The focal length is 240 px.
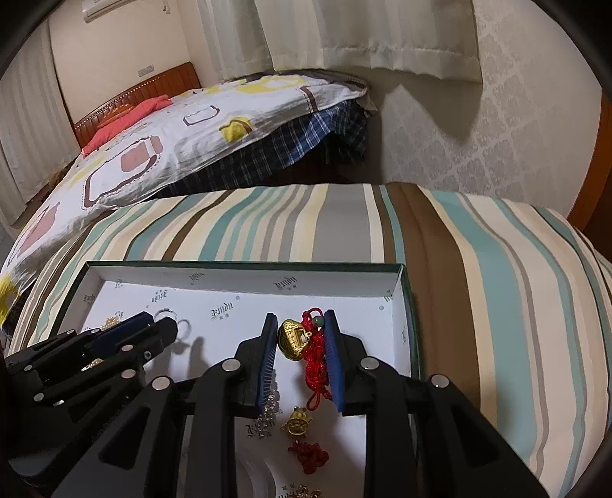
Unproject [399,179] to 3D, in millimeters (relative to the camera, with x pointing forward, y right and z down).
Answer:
(770, 369, -304)

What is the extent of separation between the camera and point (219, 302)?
0.573 ft

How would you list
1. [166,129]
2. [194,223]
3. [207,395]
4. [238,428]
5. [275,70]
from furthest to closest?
[275,70] → [166,129] → [194,223] → [238,428] → [207,395]

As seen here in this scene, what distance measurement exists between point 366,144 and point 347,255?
788 mm

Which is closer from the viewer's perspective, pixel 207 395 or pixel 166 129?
pixel 207 395

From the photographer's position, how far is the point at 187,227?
24.0 cm

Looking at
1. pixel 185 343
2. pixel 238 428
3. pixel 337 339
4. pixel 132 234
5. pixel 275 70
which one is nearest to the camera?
pixel 337 339

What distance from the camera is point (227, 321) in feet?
0.54

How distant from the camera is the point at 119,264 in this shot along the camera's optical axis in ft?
0.60

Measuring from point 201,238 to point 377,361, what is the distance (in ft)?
0.65

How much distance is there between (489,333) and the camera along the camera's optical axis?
11.9cm

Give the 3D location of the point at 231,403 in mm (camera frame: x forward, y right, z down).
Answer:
(63, -21, 45)

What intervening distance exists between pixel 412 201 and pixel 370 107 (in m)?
0.61

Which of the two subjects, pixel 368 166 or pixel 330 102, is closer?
pixel 330 102

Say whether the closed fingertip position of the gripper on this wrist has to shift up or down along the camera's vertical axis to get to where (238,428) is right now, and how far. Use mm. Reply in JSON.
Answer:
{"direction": "down", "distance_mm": 64}

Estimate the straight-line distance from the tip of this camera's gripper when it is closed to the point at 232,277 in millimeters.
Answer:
66

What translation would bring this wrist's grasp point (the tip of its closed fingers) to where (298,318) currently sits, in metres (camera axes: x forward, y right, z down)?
(0.028, -0.001, 0.002)

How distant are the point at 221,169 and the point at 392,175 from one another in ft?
1.98

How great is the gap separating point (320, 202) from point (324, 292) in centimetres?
12.1

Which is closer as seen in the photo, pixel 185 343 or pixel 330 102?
pixel 185 343

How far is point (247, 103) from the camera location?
0.55 metres

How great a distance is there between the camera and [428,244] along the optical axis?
0.563 feet

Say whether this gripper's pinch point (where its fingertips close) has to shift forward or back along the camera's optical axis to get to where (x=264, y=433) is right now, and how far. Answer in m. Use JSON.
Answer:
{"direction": "back", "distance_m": 0.019}

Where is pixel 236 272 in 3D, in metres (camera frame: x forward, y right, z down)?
(0.159, -0.043, 0.007)

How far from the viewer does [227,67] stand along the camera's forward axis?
3.031ft

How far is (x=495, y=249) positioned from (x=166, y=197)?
61.4 cm

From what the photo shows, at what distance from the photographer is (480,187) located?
0.50 meters
